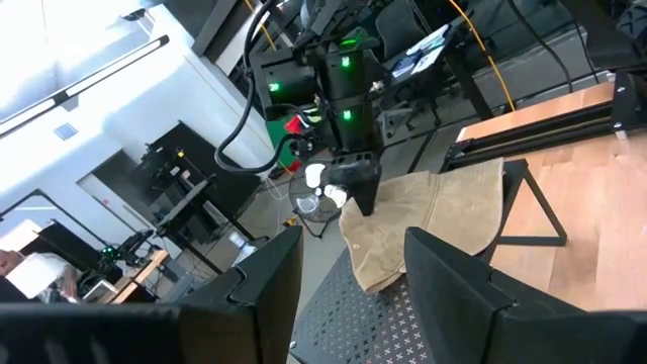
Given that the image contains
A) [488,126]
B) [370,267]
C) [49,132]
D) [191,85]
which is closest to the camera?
[370,267]

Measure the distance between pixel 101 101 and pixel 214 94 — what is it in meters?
1.19

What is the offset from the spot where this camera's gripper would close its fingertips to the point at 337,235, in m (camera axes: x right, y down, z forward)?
(0.072, 0.365, 2.419)

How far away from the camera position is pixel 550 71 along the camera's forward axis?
2.12 meters

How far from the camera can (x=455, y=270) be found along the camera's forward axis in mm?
74

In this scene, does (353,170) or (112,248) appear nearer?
(353,170)

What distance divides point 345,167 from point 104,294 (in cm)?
256.1

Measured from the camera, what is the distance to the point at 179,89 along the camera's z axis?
12.514 feet

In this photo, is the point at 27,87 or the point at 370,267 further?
the point at 27,87

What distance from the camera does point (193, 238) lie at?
10.135 ft

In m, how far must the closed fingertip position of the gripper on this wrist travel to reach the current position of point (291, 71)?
0.28

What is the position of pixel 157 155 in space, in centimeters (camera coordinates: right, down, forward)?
(-144.0, -25.6, 276.6)

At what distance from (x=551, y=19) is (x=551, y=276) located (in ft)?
7.59

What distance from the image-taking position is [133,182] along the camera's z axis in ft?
8.97

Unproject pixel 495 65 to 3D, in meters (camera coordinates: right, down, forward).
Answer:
(1.238, -0.877, 2.370)

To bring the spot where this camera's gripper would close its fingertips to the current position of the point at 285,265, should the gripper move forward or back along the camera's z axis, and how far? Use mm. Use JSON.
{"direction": "back", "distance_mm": 31}

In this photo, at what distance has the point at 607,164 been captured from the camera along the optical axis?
518 mm

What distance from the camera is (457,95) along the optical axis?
10.026ft

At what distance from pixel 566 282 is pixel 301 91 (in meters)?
0.41

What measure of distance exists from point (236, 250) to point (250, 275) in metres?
3.22

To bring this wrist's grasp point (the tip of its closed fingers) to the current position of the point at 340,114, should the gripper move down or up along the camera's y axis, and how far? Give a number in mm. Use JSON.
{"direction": "up", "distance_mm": 100}

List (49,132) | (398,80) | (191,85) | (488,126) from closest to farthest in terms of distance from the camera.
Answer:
(488,126) → (398,80) → (49,132) → (191,85)

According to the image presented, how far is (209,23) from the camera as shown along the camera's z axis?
11.966ft

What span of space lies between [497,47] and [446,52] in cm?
48.1

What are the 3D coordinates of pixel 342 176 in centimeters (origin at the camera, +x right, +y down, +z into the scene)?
(1.7, -1.0, 35.8)

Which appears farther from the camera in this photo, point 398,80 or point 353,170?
point 398,80

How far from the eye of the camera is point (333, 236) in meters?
2.56
